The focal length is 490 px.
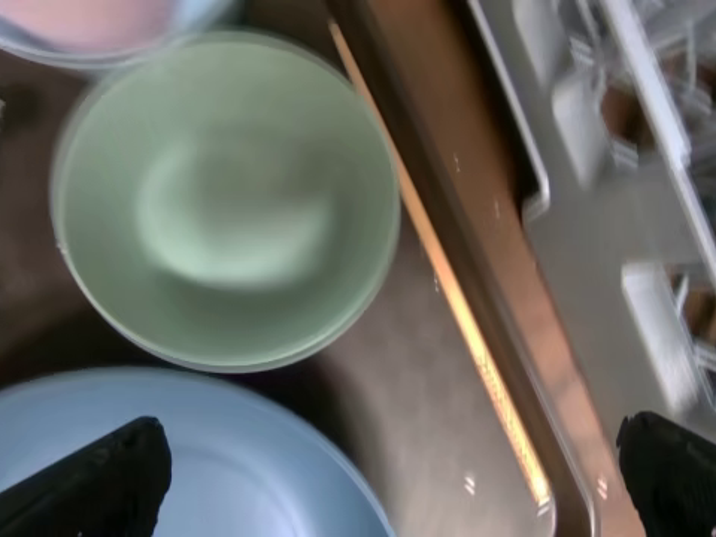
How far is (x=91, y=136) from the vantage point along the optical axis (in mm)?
179

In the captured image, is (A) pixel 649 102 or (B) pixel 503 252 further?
(B) pixel 503 252

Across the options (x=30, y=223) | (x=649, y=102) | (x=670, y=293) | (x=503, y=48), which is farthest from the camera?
(x=30, y=223)

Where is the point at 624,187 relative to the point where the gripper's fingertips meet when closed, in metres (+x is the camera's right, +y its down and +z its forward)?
(0.085, -0.062, 0.064)

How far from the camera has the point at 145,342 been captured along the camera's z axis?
0.17 m

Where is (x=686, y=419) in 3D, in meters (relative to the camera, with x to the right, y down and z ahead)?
(0.125, 0.058, 0.174)

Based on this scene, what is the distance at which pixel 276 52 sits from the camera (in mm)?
181

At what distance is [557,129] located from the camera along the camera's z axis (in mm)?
183

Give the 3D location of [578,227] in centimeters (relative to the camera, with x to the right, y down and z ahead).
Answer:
(9.1, -1.7, 19.4)

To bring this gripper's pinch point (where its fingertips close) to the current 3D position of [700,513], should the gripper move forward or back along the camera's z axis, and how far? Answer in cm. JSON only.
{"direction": "back", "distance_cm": 2.5}

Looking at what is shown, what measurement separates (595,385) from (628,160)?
121 mm

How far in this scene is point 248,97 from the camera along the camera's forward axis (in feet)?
0.68

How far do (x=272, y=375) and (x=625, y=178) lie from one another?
6.50 inches

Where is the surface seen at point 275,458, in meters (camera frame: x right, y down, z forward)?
(-0.035, 0.082, 0.211)

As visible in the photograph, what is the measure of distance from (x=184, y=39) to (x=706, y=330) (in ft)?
0.89

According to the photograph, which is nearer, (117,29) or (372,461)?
(117,29)

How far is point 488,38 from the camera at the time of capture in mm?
203

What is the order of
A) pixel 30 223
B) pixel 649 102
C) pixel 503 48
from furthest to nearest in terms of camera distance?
pixel 30 223 → pixel 503 48 → pixel 649 102

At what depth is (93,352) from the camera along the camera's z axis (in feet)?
0.72

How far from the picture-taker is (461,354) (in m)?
0.23

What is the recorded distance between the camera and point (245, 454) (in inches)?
8.47

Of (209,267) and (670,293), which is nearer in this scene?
(670,293)

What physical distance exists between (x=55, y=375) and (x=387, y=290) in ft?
0.49

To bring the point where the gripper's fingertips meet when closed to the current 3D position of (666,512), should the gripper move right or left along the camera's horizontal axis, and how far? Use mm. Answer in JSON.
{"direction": "right", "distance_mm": 47}

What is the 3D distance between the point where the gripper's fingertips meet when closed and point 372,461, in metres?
0.14

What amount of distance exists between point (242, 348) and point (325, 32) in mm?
151

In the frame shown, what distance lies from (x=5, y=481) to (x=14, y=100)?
159 mm
